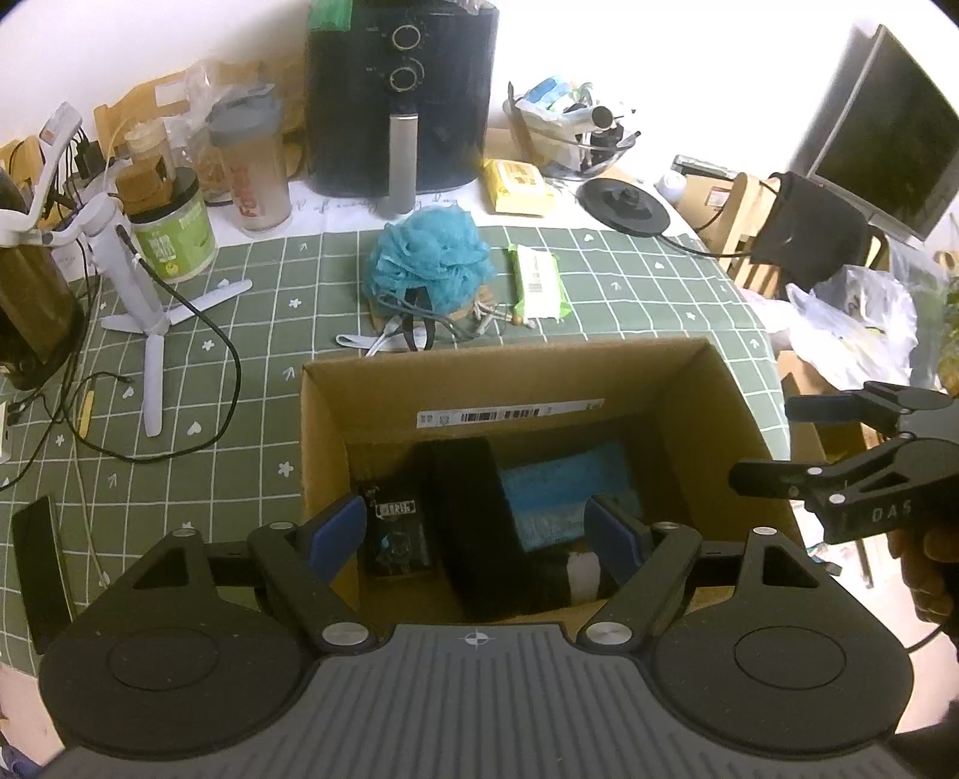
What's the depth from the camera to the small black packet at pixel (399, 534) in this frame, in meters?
0.312 meters
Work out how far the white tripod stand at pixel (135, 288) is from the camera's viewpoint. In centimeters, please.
33.0 centimeters
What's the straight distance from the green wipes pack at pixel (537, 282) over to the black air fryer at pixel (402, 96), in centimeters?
28.5 centimeters
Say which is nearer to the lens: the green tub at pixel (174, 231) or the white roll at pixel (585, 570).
The white roll
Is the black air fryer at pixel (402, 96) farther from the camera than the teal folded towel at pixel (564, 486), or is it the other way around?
The black air fryer
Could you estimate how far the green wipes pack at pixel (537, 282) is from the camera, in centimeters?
49.4 centimeters
